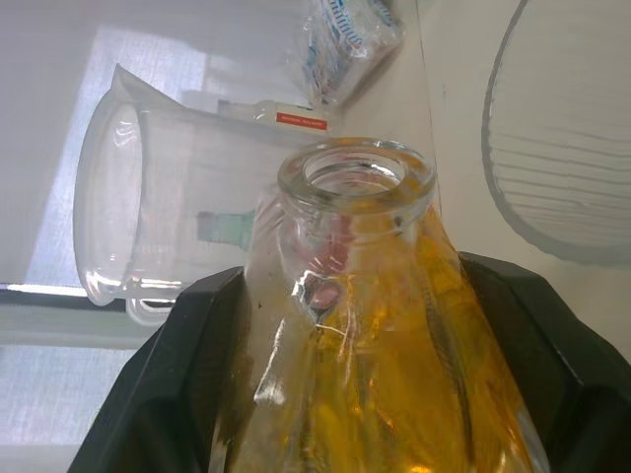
The surface at (276, 329) vs the surface at (136, 209), which is nearer the lens? surface at (276, 329)
Which of these two is further from the camera: the surface at (238, 435), the surface at (70, 116)? surface at (70, 116)
When you look at this photo, can you tell me which of the two, the surface at (210, 176) or the surface at (55, 195), is positioned farther away from the camera that took it? surface at (55, 195)
